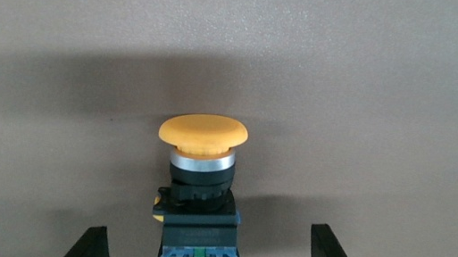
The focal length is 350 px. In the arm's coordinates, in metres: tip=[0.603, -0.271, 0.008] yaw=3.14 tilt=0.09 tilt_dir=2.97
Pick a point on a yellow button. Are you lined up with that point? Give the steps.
Yellow button: pixel (201, 198)
Going straight down, the gripper lands at: (209, 231)
Error right in the image: about -0.004 m
Error up in the image: about 0.019 m
Image right, in the arm's axes = (cos(yaw), sin(yaw)) = (cos(3.14), sin(3.14)) = (-1.000, 0.002)
Image up, in the arm's axes = (-sin(yaw), cos(yaw)) = (-0.002, -1.000)
Move = error right * image right + error up * image up = -0.004 * (-1.000, 0.002) + 0.019 * (-0.002, -1.000) = (0.004, -0.019) m
Goal = tip + move = (0.603, -0.271) + (0.004, -0.019) = (0.607, -0.290) m
Length of the move = sqrt(0.004^2 + (-0.019)^2) = 0.019 m
Lined up (within 0.02 m)? 0.019 < 0.02, so yes
